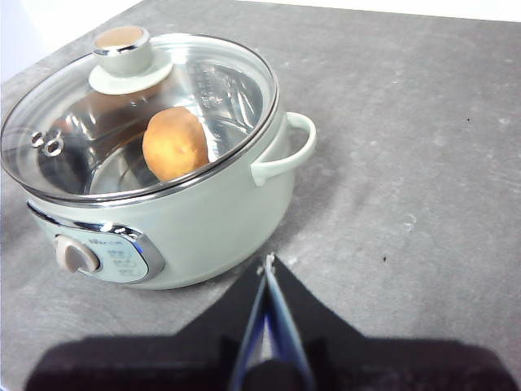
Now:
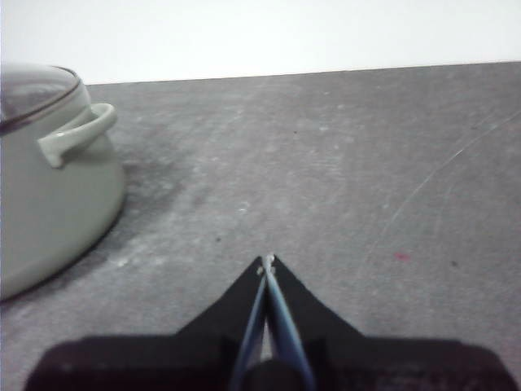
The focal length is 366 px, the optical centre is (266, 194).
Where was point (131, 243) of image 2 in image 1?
[297, 238]
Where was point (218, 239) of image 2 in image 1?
[384, 258]
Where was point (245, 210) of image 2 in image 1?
[412, 226]
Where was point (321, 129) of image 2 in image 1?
[501, 121]
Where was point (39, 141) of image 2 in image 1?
[251, 166]
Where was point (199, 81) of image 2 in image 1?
[348, 12]
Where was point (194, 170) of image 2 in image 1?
[353, 155]
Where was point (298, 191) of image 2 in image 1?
[473, 214]
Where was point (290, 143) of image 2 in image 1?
[462, 137]
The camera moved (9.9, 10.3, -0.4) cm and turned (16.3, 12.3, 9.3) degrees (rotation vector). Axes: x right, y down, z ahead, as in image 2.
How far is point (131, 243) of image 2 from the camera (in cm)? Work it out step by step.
Same point in image 1: (297, 238)
Lens distortion: small
With the camera's turn undone = (297, 238) rotated by (-16.3, -12.3, -9.3) degrees = (234, 351)
Parallax in y = 351 - 243 = 108 px
Pixels from centre = 351 - 194 = 157 px
Depth = (focal length × move down - pixels from centre × move ahead) / parallax = (366 × 10.3 - 157 × (-0.4)) / 108 = (3769.8 - (-62.8)) / 108 = 3832.6 / 108 = 35.5 cm
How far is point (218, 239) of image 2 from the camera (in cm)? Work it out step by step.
Same point in image 1: (384, 258)
Lens distortion: small
With the camera's turn undone = (384, 258) rotated by (-16.3, -12.3, -9.3) degrees = (326, 353)
Parallax in y = 353 - 239 = 114 px
Pixels from centre = 353 - 194 = 159 px
Depth = (focal length × move down - pixels from centre × move ahead) / parallax = (366 × 10.3 - 159 × (-0.4)) / 114 = (3769.8 - (-63.6)) / 114 = 3833.4 / 114 = 33.6 cm
